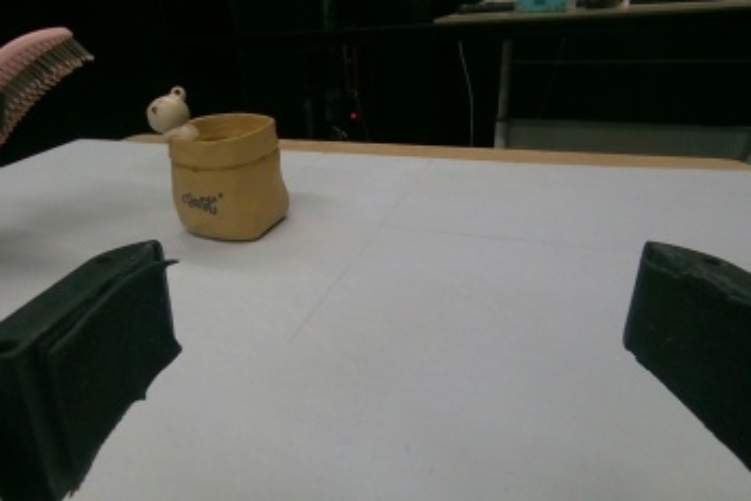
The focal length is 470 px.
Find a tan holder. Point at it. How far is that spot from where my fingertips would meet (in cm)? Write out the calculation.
Where the fingertips would meet: at (395, 271), depth ≈ 11.2 cm
Tan holder: at (227, 178), depth ≈ 31.3 cm
Ahead = object depth − fingertip depth = 31.3 − 11.2 = 20.1 cm
Right of the fingertips ≈ -9.7 cm
Down from the fingertips ≈ -5.0 cm
Distance = √(ahead² + right² + down²) = √(20.1² + (-9.7)² + (-5.0)²) = 22.9 cm
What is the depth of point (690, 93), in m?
1.454
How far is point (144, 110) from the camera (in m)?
1.539
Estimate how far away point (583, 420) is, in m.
0.183
